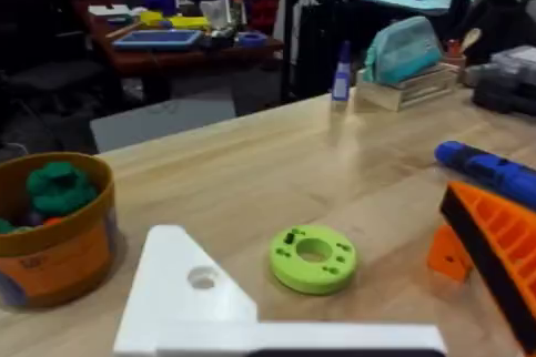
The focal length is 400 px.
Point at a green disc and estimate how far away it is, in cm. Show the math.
Position in the image: (312, 252)
Opposite edges: (270, 259), (355, 259)
Size in the image = 355 − 270 = 85 px
Real size ≈ 8.6 cm
Distance from the camera = focal length × real size ÷ size in the image = 400 × 8.6 ÷ 85 = 40.5 cm
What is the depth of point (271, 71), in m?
3.745
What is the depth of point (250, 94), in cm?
323.9
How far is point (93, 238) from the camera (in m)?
0.365
